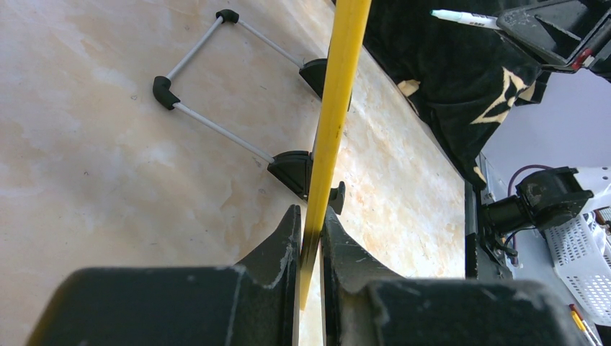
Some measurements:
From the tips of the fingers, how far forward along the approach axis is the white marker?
about 239 mm
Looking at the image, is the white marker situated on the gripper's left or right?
right
